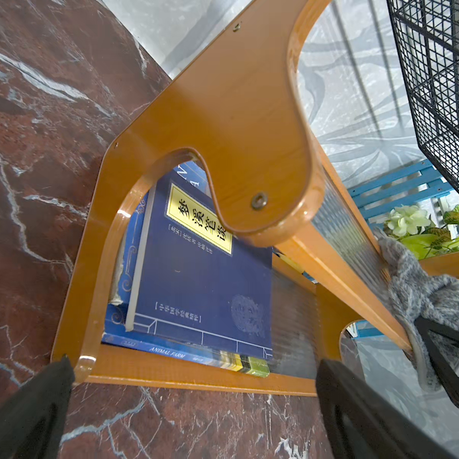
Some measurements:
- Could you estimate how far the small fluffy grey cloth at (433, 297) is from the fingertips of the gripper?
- Roughly 37.3 cm.
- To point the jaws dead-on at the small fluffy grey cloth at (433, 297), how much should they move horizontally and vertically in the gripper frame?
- 29.8 cm right, 12.7 cm down.
